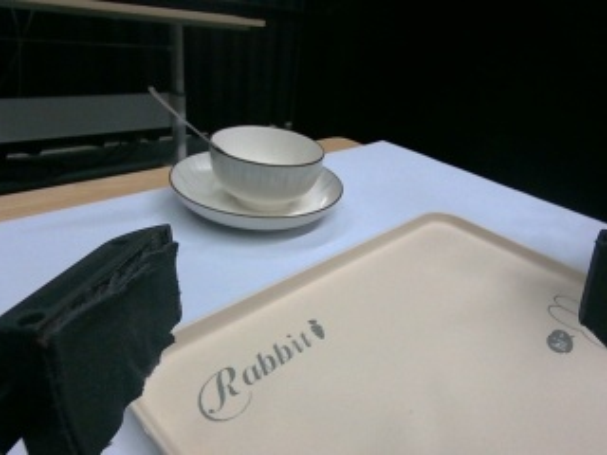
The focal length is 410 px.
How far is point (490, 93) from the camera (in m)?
1.23
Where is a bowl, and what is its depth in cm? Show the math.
Pixel: (253, 179)
Edges: (213, 167), (321, 167)
Size in pixels = 321 - 213 = 108 px
Actual size ≈ 10.2 cm
Distance = focal length · actual size / size in pixels = 410 · 10.2 / 108 = 38.7 cm
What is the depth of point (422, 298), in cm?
34.4
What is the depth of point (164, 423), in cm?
20.8
